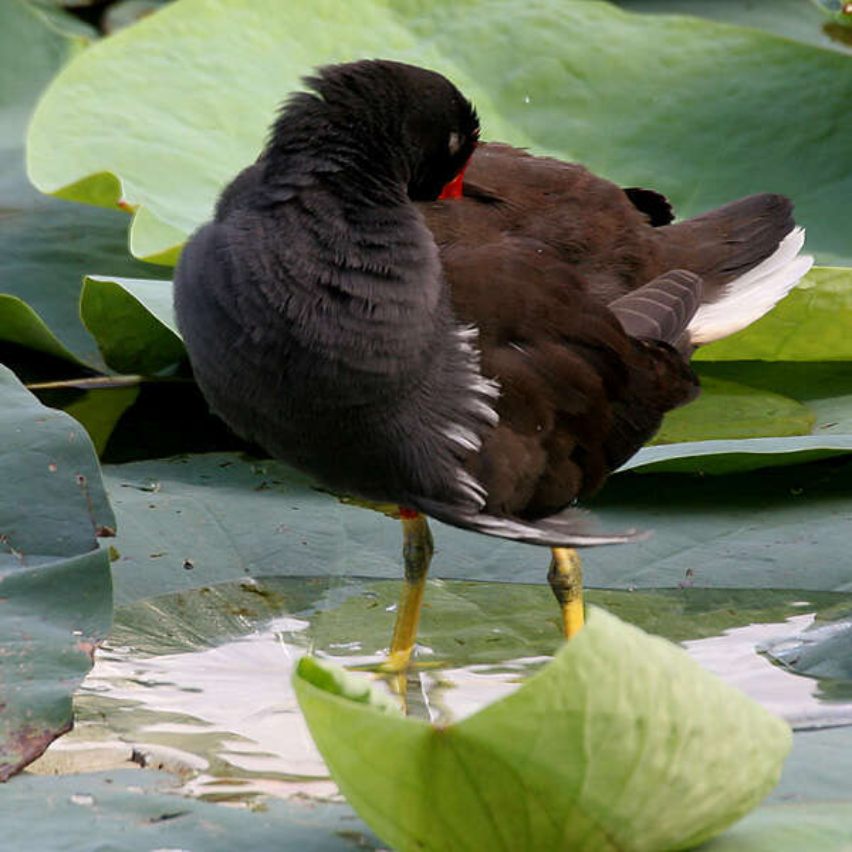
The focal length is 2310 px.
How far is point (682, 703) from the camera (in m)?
0.640
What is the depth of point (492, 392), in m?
0.927
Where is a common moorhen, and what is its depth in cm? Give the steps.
Position in the image: (456, 315)
Edges: (179, 264), (758, 315)
Size in pixels = √((758 − 179)² + (315 − 264)²) = 581 px
True size ≈ 23.3 cm
Depth = focal length × true size / size in pixels = 2310 × 23.3 / 581 = 92.6 cm
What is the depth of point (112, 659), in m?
0.914
